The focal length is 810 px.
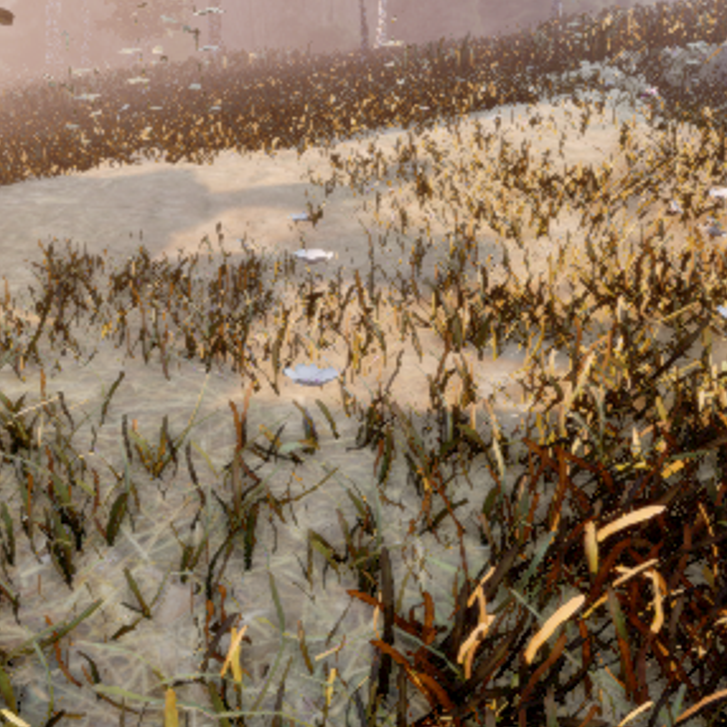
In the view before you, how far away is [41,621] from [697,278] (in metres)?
5.32

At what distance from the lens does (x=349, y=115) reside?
14010 millimetres

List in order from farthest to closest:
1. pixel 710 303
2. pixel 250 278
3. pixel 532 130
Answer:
pixel 532 130
pixel 250 278
pixel 710 303

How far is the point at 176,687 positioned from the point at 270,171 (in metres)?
10.5

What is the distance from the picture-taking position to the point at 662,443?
394 centimetres

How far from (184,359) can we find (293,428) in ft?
3.82

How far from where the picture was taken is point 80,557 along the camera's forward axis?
9.77ft

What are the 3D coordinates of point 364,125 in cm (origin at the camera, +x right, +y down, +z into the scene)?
(-8, -387, 1352)

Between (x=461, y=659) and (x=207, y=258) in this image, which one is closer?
(x=461, y=659)

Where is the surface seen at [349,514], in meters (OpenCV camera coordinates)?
(-0.08, 0.61, 3.30)

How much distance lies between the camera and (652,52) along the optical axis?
21710 millimetres

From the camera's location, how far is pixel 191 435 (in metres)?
4.04

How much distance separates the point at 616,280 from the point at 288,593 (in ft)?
14.7

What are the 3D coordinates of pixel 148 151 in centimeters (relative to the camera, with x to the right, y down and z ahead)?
(-386, -376, 1407)

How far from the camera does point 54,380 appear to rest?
478 cm

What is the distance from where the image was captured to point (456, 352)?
5369mm

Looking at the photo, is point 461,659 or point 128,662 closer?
point 461,659

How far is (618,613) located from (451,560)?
2.31 feet

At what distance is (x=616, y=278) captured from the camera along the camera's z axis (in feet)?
21.3

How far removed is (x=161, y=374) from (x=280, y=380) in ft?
2.48

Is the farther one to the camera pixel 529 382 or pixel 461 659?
pixel 529 382

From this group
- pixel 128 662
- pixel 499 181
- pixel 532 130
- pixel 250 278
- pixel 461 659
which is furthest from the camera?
pixel 532 130

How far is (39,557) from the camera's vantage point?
9.72 ft
